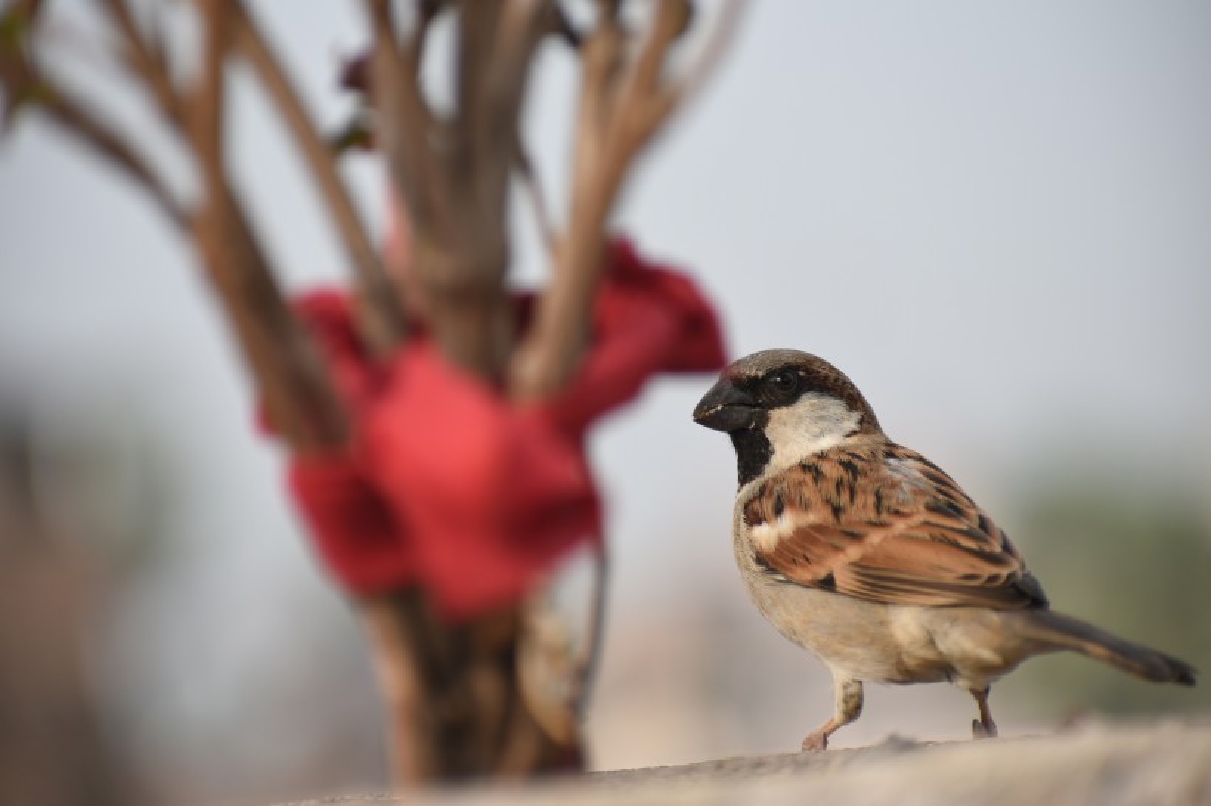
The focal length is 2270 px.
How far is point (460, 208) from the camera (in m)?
0.492
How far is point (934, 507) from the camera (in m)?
0.550
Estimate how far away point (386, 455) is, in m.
0.480
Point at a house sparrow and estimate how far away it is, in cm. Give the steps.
Pixel: (880, 549)
Edge pixels: (708, 394), (1191, 682)
Apparent span = sqrt((1191 - 708)**2 + (682 - 394)**2) = 562 px
Physical span ~ 13.5 cm
Distance from the camera = focal length * physical span / apparent span = 2270 * 13.5 / 562 = 54.5 cm
